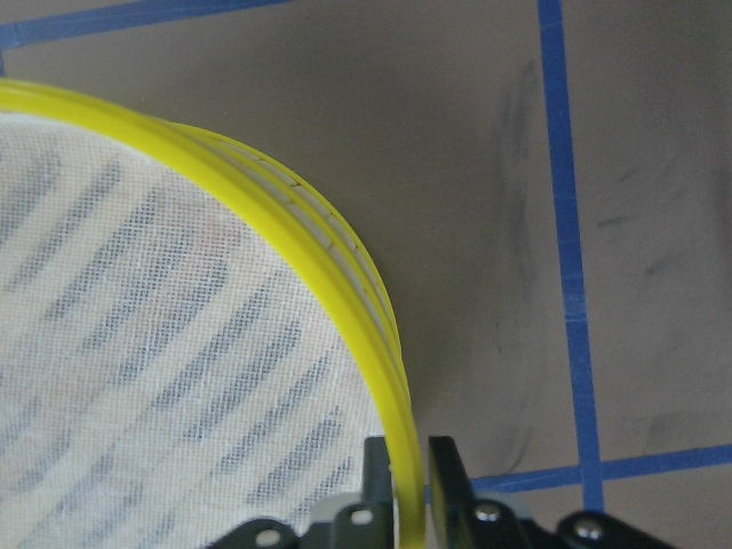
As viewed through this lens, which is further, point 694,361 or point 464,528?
point 694,361

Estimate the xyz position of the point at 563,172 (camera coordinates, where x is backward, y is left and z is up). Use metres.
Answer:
(-0.231, -0.083, 0.043)

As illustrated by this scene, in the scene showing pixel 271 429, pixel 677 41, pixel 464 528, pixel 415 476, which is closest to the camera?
pixel 464 528

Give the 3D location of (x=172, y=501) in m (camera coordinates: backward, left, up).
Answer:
(-0.170, 0.065, -0.074)

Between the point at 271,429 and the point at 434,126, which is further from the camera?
the point at 434,126

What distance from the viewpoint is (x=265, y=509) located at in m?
0.17

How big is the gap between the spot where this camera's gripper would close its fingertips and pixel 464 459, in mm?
103

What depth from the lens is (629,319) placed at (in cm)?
24.1

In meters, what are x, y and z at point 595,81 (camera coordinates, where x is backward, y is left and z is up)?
(-0.225, -0.095, 0.081)

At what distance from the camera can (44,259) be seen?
161 millimetres

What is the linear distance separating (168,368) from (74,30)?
159 mm

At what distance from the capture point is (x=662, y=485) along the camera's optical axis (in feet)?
0.83

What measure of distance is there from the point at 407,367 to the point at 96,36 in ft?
0.65

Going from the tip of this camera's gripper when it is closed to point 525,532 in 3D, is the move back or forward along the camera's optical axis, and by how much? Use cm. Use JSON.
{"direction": "back", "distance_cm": 4.8}

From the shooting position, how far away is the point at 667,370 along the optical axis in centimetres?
24.5

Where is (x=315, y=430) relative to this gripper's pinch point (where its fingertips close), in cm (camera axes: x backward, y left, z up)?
(-0.4, 2.9, 1.1)

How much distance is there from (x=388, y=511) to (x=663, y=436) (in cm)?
19.2

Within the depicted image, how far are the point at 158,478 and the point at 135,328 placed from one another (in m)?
0.05

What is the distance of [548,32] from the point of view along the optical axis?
222 millimetres

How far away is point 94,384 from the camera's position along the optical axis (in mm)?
169

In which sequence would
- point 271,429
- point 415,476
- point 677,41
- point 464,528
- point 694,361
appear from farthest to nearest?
point 694,361 > point 677,41 > point 271,429 > point 415,476 > point 464,528

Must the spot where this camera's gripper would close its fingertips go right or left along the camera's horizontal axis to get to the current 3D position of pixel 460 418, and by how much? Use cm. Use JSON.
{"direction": "right", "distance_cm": 3.0}

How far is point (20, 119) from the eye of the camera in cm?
14.7

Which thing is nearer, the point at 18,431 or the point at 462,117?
the point at 18,431

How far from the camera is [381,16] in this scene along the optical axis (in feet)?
0.73
